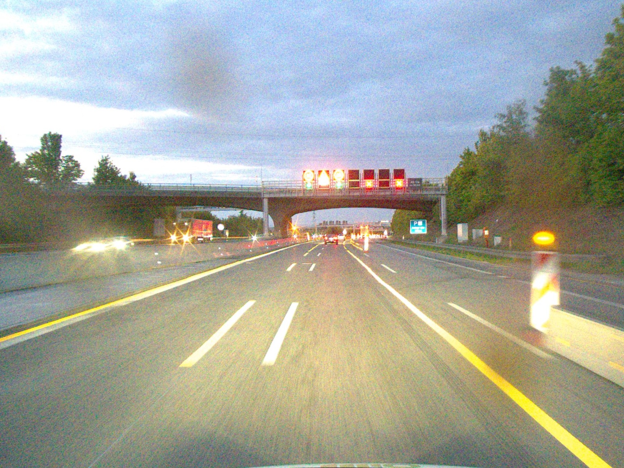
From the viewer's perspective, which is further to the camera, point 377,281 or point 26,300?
point 377,281

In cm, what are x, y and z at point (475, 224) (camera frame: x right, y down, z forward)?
(1903, -112, 7258)

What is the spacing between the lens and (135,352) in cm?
819

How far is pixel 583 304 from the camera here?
14.0m

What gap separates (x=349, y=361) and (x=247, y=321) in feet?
12.4

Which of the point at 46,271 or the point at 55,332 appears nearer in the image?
the point at 55,332

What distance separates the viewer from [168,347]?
27.9 ft

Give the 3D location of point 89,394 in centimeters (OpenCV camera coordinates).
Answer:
(-210, 144, 605)

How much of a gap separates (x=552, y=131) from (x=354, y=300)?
4781 cm

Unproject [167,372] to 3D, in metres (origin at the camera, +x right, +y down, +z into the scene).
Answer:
(-1.58, 1.45, 6.97)

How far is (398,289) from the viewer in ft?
56.6

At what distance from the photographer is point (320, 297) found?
15172 millimetres

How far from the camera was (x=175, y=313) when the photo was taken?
11979mm

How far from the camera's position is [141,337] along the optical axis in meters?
9.22

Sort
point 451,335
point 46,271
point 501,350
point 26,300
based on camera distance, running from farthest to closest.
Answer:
1. point 46,271
2. point 26,300
3. point 451,335
4. point 501,350

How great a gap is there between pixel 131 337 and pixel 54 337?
110cm

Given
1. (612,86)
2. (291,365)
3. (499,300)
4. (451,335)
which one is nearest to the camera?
(291,365)

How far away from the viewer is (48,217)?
81223 mm

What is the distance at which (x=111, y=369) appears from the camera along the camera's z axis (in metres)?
7.14

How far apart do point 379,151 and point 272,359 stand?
226ft

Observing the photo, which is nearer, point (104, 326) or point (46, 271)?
point (104, 326)

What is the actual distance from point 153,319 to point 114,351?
3.07 metres

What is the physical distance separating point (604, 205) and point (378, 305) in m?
30.5
